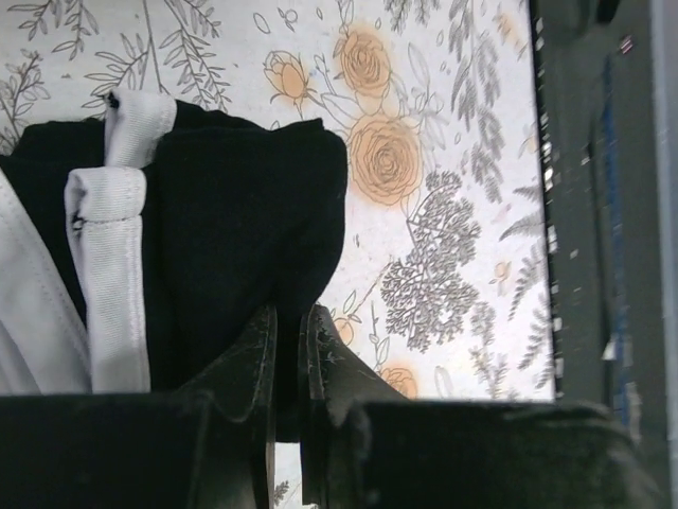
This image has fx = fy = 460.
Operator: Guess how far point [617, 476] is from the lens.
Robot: Approx. 3.2 cm.
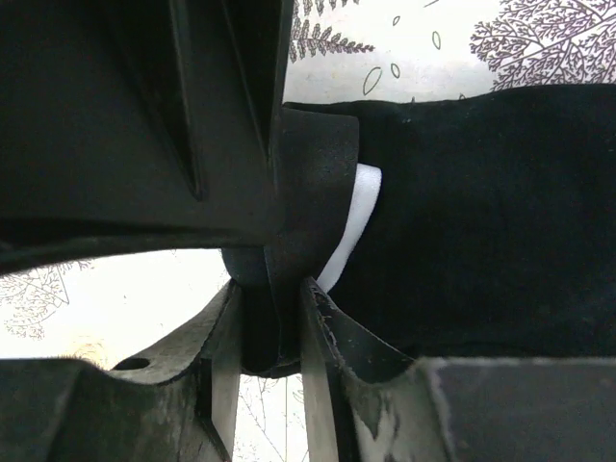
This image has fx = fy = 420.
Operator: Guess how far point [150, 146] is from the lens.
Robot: Approx. 6.6 cm.
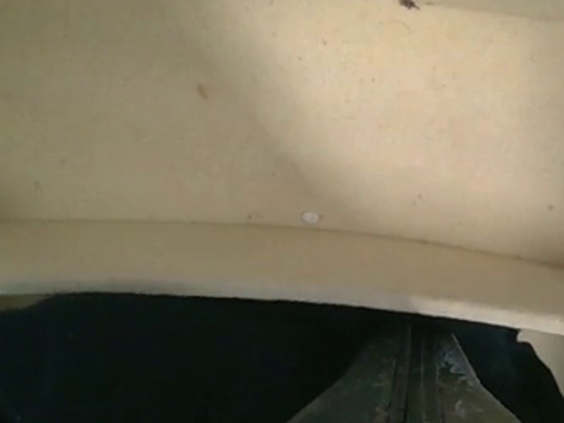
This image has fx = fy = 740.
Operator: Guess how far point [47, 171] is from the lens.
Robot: Approx. 16.2 cm.
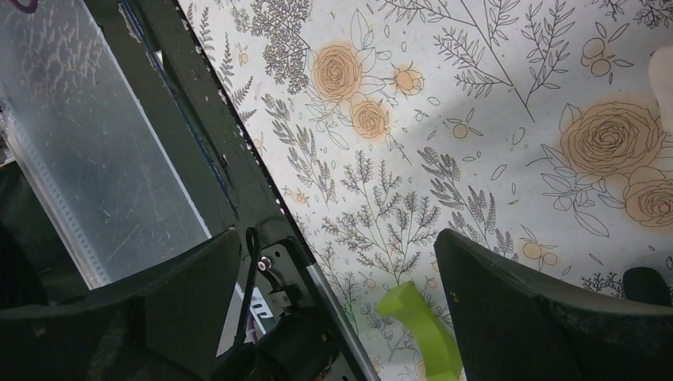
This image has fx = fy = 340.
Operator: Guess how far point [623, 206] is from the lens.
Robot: Approx. 18.7 cm.
